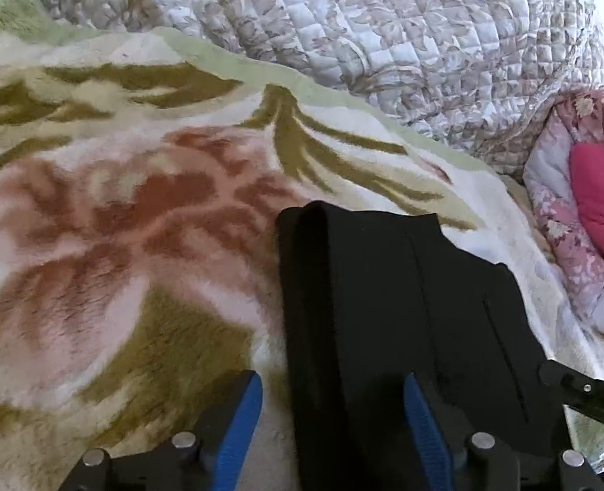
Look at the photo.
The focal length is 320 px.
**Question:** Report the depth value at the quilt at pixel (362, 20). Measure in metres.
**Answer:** roughly 0.343 metres

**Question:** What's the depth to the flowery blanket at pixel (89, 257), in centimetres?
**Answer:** roughly 13.0 centimetres

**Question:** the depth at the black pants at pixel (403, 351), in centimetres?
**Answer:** roughly 12.6 centimetres

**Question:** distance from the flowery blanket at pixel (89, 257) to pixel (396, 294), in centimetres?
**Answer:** roughly 14.7 centimetres

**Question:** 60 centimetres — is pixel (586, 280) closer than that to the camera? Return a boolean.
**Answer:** true

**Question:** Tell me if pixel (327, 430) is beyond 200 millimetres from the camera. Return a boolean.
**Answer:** false

